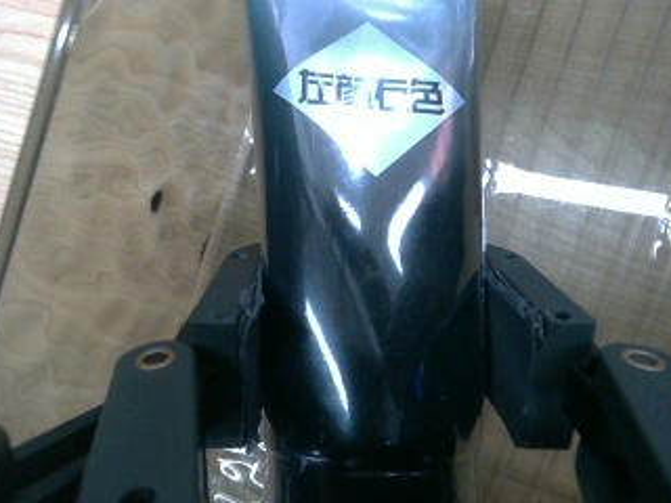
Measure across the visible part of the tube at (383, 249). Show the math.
Actual span: about 3.8 cm
Opposite edges: (266, 252), (482, 247)
Apparent span = sqrt((482 - 266)^2 + (252 - 247)^2) = 216 px
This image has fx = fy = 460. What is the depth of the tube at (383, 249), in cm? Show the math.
Distance from the camera = focal length * actual span / apparent span = 460 * 3.8 / 216 = 8.1 cm
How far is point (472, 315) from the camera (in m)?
0.082
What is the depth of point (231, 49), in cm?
14.3
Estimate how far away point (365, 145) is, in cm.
7.4
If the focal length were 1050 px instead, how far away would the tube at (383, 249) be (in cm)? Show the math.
Distance from the camera = focal length * actual span / apparent span = 1050 * 3.8 / 216 = 18.5 cm
